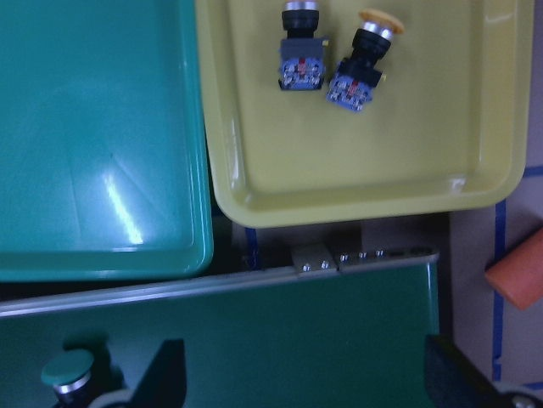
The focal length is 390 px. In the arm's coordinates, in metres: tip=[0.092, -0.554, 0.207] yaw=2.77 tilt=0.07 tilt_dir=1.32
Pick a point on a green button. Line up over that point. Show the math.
Green button: pixel (70, 365)
Where the gripper would land: (284, 225)
Error right in the picture ≈ -0.172 m
Error up in the picture ≈ -0.091 m
Picture right, in the arm's axes = (cos(yaw), sin(yaw)) = (cos(2.77), sin(2.77)) = (-0.932, 0.363)
Picture up, in the arm's axes = (-sin(yaw), cos(yaw)) = (-0.363, -0.932)
Move = error right × picture right + error up × picture up = -0.172 × (-0.932, 0.363) + (-0.091) × (-0.363, -0.932) = (0.193, 0.022) m
Target = tip + move = (0.092, -0.554) + (0.193, 0.022) = (0.285, -0.532) m
Distance to move = √(0.193² + 0.022²) = 0.194 m
Lined up already (within 0.02 m)? 0.194 ≥ 0.02, so no
